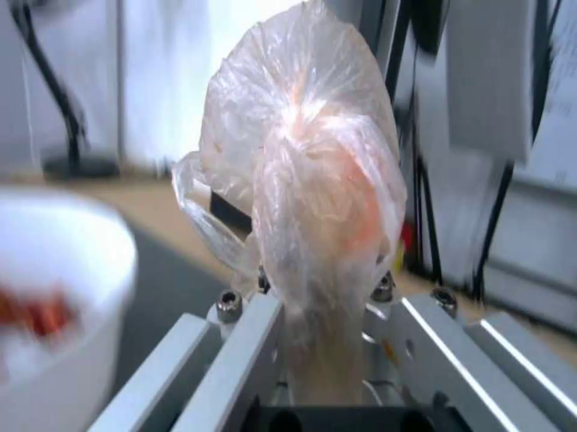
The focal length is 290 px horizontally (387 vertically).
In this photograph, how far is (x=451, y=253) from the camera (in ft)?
8.37

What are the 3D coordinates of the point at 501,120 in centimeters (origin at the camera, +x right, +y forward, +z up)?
(92.8, 128.3, 31.9)

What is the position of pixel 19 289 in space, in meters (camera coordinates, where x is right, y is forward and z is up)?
(-0.278, 0.300, -0.056)

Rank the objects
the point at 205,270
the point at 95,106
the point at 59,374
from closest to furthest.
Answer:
the point at 59,374
the point at 205,270
the point at 95,106

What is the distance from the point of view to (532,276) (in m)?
2.30

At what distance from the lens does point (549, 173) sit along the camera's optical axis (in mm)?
2036

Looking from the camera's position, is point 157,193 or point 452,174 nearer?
point 157,193

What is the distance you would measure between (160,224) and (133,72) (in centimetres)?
40.6

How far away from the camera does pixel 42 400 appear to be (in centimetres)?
17.1

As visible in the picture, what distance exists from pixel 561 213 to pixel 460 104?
1.41m

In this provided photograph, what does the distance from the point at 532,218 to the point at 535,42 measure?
149.7 centimetres

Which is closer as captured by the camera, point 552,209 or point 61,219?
point 61,219

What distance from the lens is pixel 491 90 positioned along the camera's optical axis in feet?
4.22

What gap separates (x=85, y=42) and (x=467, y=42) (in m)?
1.49

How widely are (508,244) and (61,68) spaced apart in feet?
9.45

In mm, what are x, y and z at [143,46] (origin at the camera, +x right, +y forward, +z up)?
(-387, 771, 339)

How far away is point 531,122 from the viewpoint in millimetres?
1189

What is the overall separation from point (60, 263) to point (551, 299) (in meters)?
3.00

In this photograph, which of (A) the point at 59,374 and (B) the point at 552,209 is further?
(B) the point at 552,209

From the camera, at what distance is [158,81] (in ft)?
2.51

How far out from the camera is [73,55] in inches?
32.91

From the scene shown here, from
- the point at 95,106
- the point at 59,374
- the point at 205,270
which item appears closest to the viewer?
the point at 59,374

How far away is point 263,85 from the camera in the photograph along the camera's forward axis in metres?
0.12
